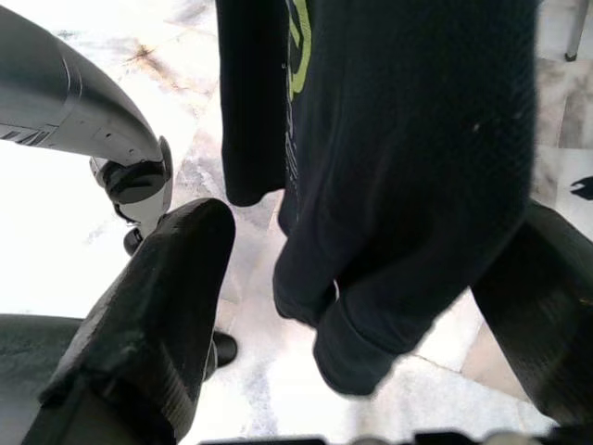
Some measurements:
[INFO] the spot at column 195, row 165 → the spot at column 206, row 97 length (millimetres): 190
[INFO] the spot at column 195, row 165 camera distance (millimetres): 857
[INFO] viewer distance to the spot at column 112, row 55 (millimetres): 950
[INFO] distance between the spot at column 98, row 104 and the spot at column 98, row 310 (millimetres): 320
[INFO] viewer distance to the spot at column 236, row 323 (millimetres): 751
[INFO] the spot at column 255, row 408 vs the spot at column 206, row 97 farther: spot at column 206, row 97
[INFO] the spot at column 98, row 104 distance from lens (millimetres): 329
